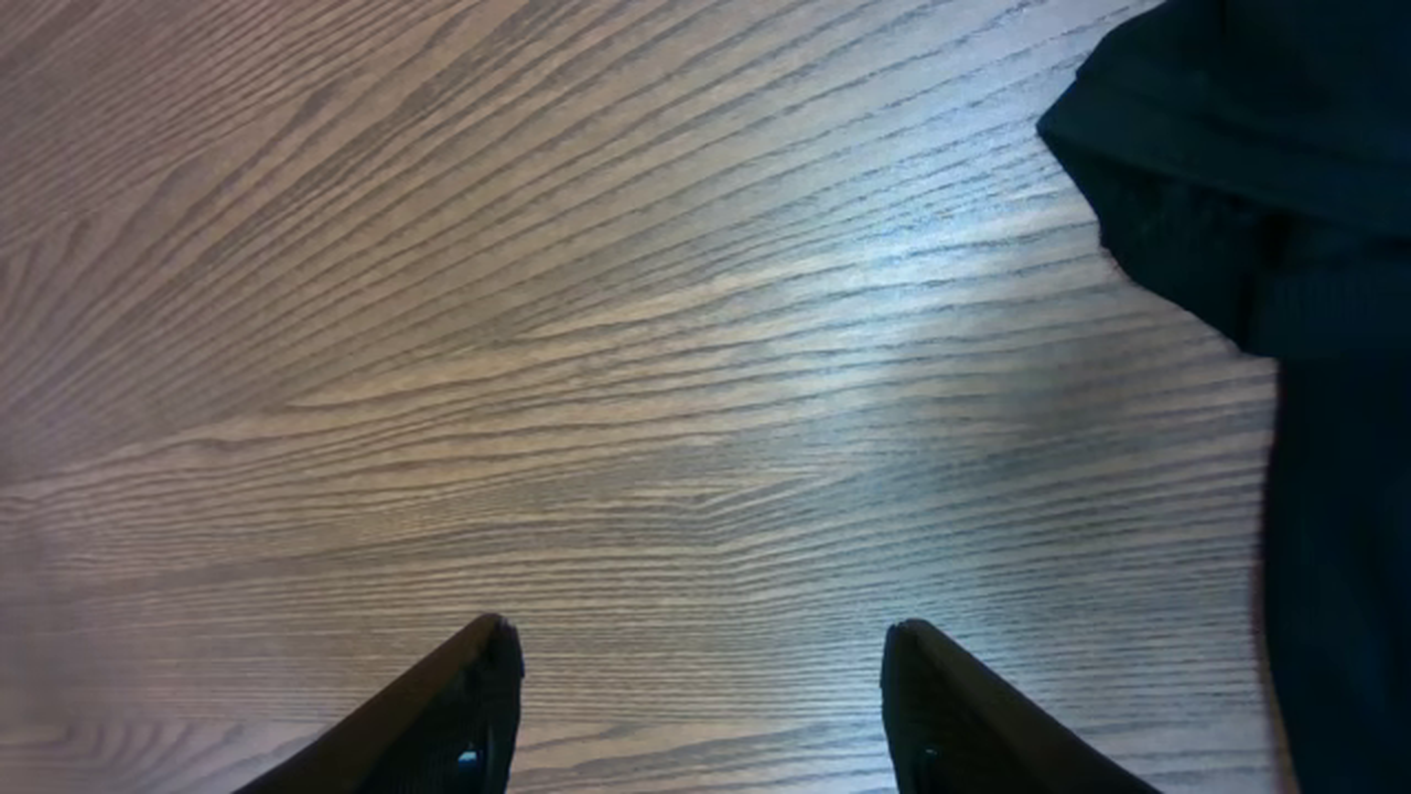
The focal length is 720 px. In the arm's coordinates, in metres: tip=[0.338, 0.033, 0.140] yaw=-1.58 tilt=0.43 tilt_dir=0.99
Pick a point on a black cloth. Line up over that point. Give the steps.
Black cloth: at (1226, 129)
Where the gripper would land: (866, 417)
Error right in the picture ≈ 0.083 m
Error up in the picture ≈ 0.081 m
Picture right, in the arm's axes = (cos(yaw), sin(yaw)) = (cos(-1.58), sin(-1.58)) = (-0.009, -1.000)
Picture up, in the arm's axes = (-sin(yaw), cos(yaw)) = (1.000, -0.009)
Move = error right * picture right + error up * picture up = 0.083 * (-0.009, -1.000) + 0.081 * (1.000, -0.009) = (0.080, -0.084) m
Target = tip + move = (0.338, 0.033) + (0.080, -0.084) = (0.418, -0.051) m
Distance to move = sqrt(0.080^2 + (-0.084)^2) = 0.116 m
Already lined up (within 0.02 m)? 0.116 >= 0.02, so no
